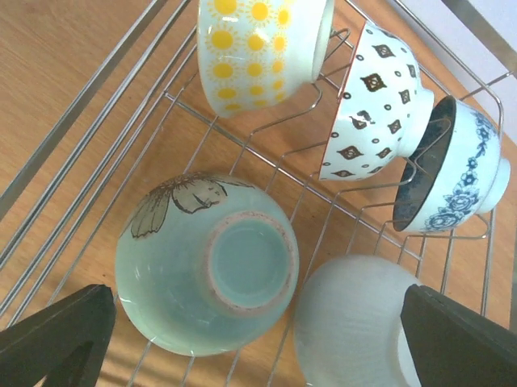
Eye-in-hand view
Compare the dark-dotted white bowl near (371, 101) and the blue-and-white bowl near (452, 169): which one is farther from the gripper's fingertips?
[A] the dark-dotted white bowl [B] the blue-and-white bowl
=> [B] the blue-and-white bowl
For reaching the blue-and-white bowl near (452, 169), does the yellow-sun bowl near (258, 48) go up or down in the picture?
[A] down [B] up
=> [A] down
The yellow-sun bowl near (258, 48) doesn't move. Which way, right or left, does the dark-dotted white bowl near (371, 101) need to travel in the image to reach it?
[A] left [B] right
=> [A] left
